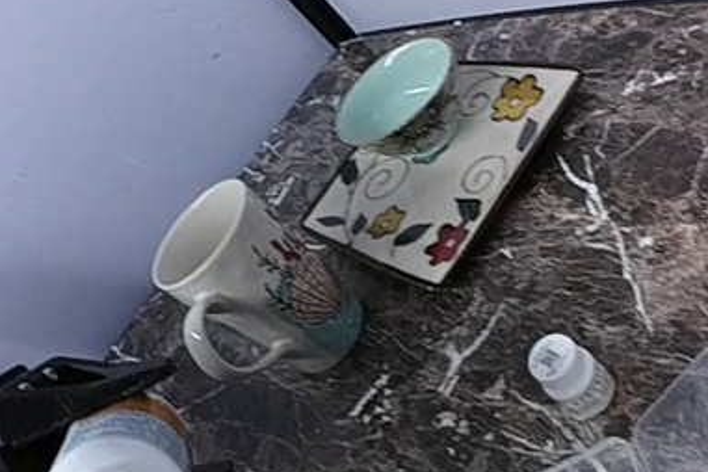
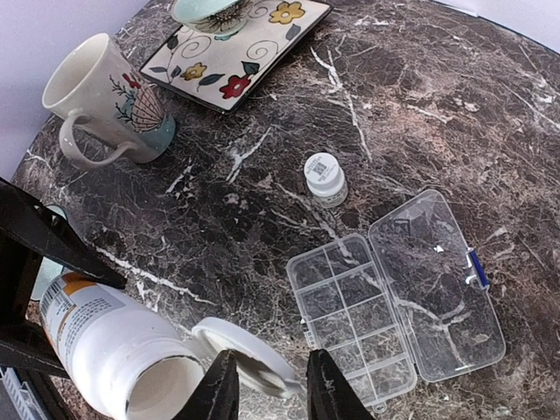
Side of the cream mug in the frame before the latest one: left.
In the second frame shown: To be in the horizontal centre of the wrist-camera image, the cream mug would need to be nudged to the right.
